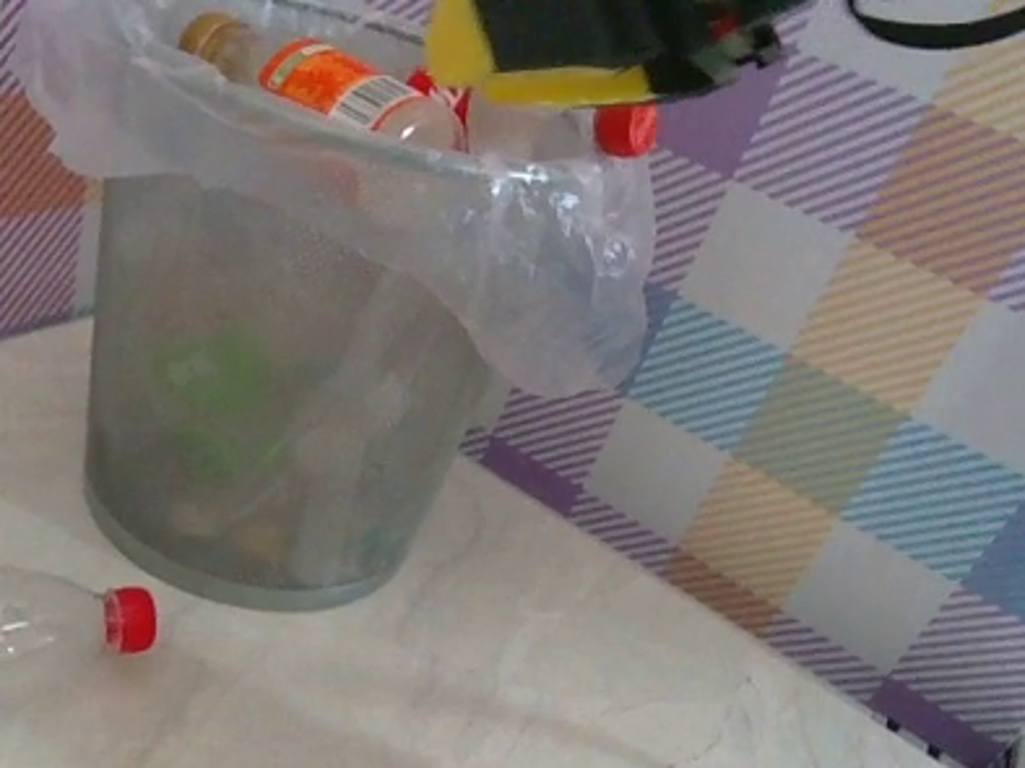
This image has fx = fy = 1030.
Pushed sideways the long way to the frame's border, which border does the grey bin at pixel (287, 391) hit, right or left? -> right
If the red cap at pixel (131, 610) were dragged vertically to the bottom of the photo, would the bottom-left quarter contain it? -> yes
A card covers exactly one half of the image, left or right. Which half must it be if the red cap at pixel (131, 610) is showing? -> right
